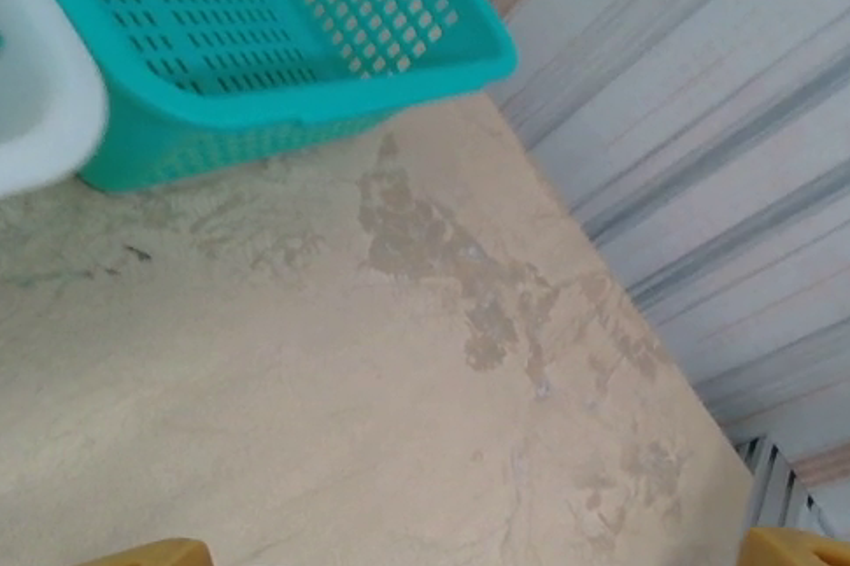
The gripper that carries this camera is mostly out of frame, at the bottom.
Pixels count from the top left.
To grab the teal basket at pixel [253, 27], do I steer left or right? left
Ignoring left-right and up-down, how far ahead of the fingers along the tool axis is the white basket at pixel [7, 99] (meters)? 0.138 m
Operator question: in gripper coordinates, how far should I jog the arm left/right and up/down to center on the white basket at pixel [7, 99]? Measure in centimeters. 13.7 cm to the left, then 4.1 cm up
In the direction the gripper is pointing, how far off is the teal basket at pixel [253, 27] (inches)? 15.1 in
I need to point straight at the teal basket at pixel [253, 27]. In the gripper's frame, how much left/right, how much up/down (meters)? 0.133 m to the left, then 0.046 m up
